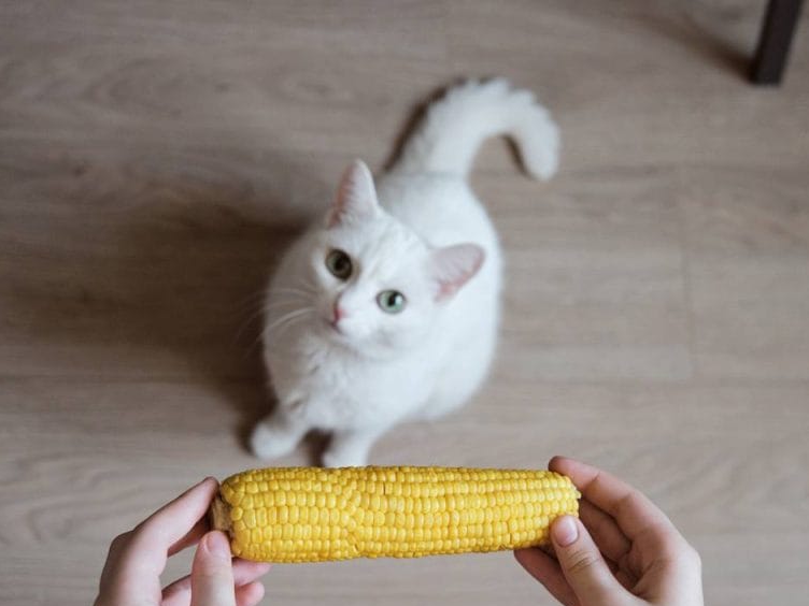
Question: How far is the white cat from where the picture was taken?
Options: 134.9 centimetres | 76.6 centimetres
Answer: 76.6 centimetres

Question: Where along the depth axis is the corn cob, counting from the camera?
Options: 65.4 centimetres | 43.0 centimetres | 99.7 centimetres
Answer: 65.4 centimetres

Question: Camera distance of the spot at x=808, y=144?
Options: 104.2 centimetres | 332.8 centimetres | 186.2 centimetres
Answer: 104.2 centimetres

